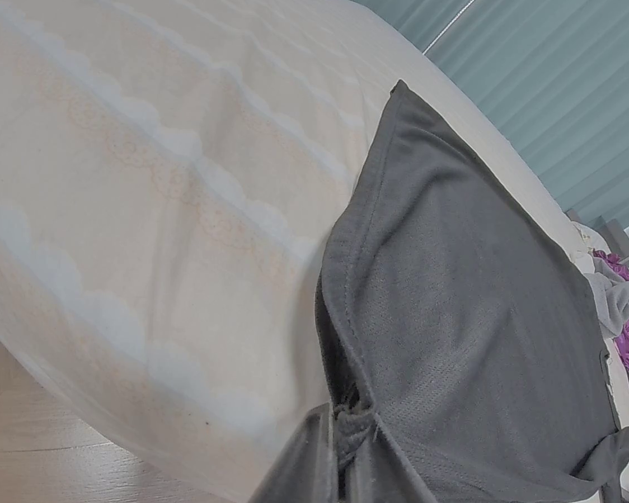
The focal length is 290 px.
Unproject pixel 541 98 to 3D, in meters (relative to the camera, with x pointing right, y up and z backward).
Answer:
(1.183, 0.839, -1.169)

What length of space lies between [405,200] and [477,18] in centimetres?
162.3

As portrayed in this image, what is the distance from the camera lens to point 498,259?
0.251m

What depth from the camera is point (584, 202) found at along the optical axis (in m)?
1.380

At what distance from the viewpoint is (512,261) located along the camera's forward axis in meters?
0.273

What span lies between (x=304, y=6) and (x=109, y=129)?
1.633 ft

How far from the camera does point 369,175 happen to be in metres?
0.192

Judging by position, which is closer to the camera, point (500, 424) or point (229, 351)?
point (229, 351)

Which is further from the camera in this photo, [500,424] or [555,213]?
[555,213]

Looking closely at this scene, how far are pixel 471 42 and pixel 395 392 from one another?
1725 millimetres

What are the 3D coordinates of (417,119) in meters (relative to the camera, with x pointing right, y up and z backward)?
(0.115, 0.154, -0.306)

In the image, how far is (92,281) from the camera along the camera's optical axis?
0.289 feet

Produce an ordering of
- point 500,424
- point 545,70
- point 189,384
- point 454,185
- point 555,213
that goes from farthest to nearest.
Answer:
point 545,70 → point 555,213 → point 454,185 → point 500,424 → point 189,384

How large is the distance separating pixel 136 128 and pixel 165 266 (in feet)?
0.233

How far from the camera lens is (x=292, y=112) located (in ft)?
0.641

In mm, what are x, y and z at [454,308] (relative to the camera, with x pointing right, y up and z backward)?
(88, -36, -168)

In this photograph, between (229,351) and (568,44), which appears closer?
(229,351)

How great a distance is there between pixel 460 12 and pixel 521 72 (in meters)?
0.442

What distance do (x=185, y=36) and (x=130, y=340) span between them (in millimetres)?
212

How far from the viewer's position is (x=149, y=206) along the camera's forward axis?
10.8 centimetres

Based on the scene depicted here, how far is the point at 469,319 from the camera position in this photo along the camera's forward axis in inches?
6.71

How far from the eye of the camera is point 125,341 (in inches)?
3.43

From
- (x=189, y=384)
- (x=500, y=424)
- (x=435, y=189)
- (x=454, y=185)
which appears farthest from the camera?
(x=454, y=185)
